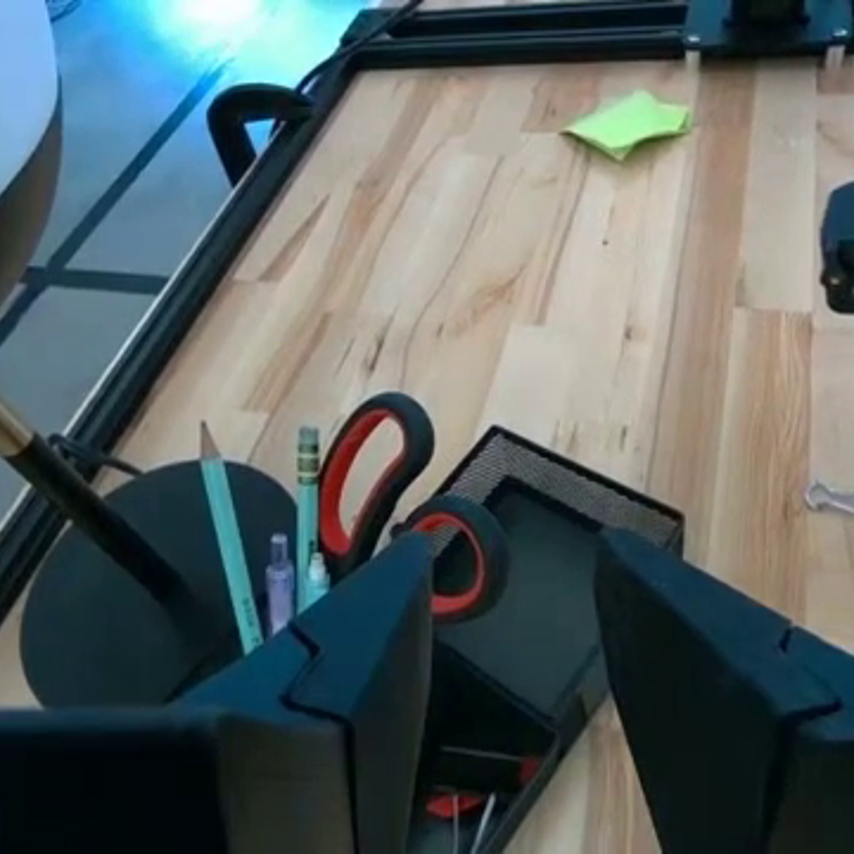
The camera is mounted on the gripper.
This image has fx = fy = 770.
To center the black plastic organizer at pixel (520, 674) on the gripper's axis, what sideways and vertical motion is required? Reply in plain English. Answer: The alignment correction needed for the black plastic organizer at pixel (520, 674) in gripper coordinates is 2.1 centimetres right and 16.3 centimetres down.
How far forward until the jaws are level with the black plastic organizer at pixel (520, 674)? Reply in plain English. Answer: For the fingertips to be even with the black plastic organizer at pixel (520, 674), the arm must advance 19.0 centimetres.
